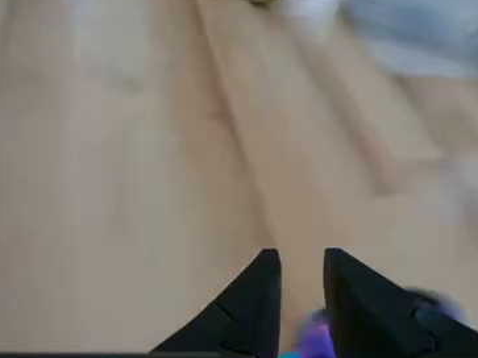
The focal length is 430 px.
Range to the surface at (55, 137), in centimeters? A rough figure will do. Leave out the unit.
24
Looking from the camera, how much further away is the surface at (329, 40) than the surface at (349, 328), in centimeters? A rough figure will do. Leave out the unit.
27
Order the surface at (398, 49) and the purple bowl near (319, 344) by distance to the camera: which is closest?
purple bowl near (319, 344)
Depth reading at the surface at (474, 156), in centimeters? A rough figure will do. Leave out the unit.
28
Could you estimate how far the surface at (131, 336) is from the camera, in centimeters? A rough figure will do. Leave out the unit.
17
